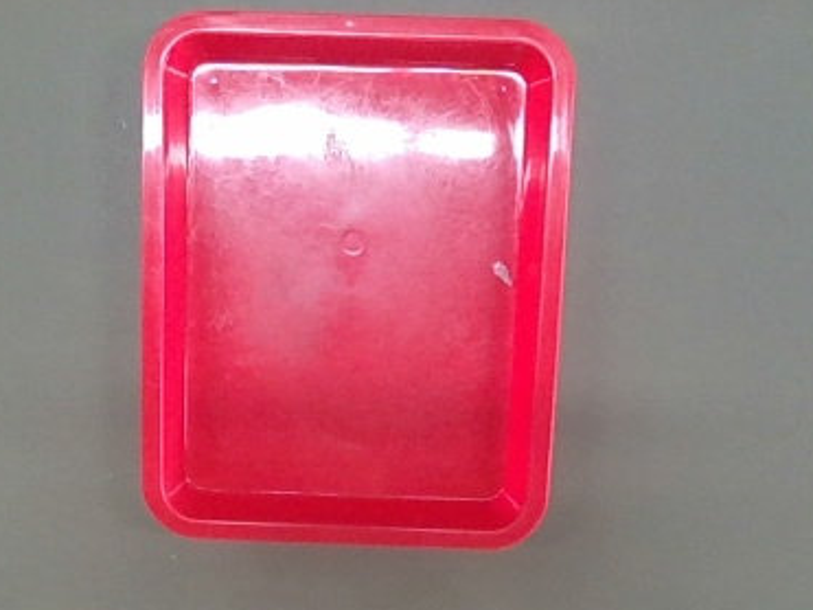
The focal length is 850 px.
1. Does the red tray at [360, 174] fit in 50 cm of space side to side?
yep
2. From the camera, how far is the red tray at [360, 174]? Round it.
It's roughly 55 cm from the lens.
